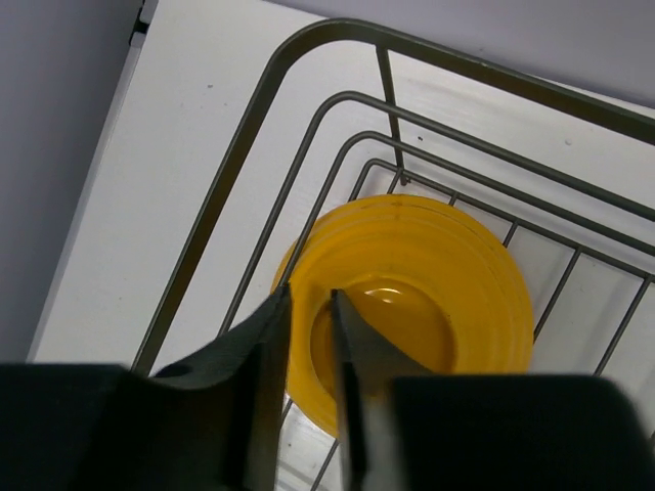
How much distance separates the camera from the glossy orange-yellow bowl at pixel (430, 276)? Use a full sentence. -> Relative to the camera, the glossy orange-yellow bowl at pixel (430, 276) sits at a depth of 16.3 centimetres.
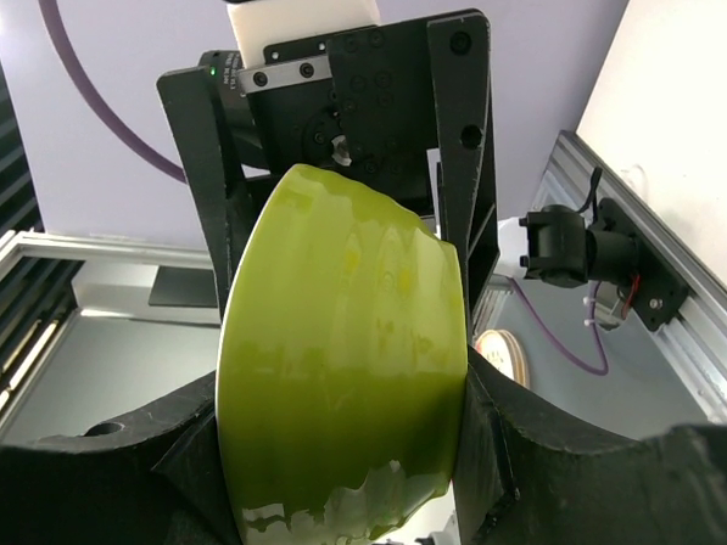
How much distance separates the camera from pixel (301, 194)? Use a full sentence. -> Relative to the camera, pixel (301, 194) sits at a depth of 11.4 centimetres.
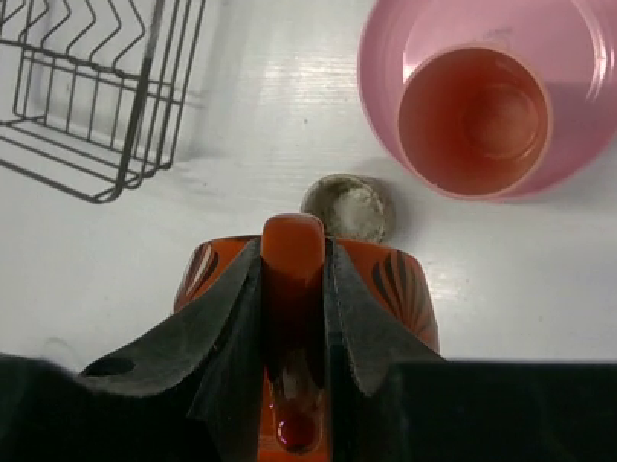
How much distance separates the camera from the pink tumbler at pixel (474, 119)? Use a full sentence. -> Relative to the camera, the pink tumbler at pixel (474, 119) sits at a depth of 44.7 centimetres.
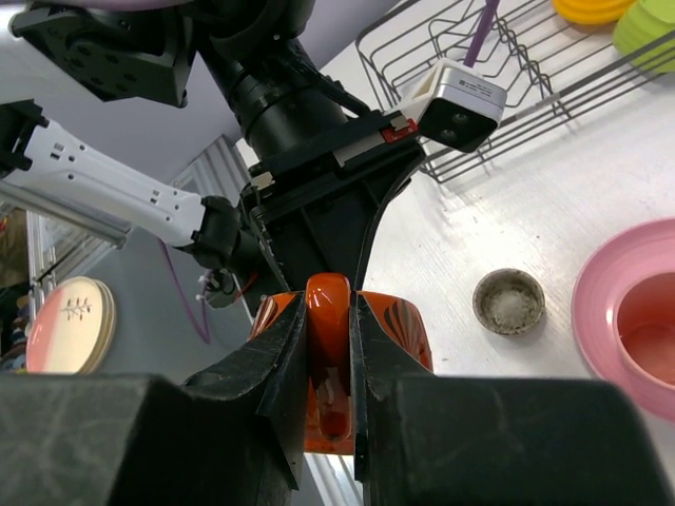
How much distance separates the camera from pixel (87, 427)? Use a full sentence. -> Relative to the camera, pixel (87, 427) sits at a depth of 3.1 centimetres.
